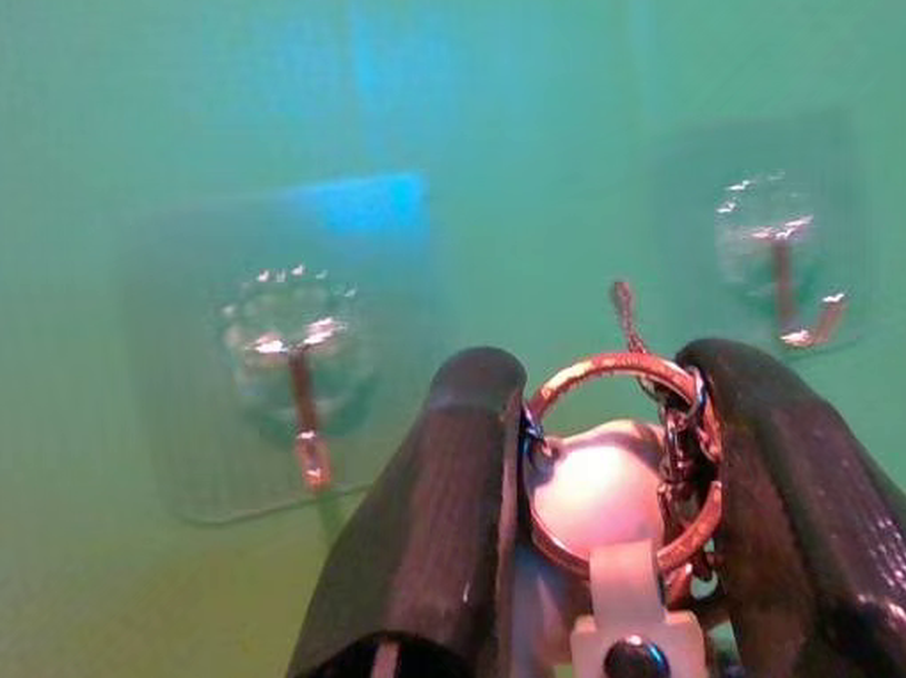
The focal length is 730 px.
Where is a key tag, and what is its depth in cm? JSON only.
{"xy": [636, 652], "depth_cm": 7.7}
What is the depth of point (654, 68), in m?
0.158
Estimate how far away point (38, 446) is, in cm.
13.1
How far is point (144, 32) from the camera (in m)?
0.131
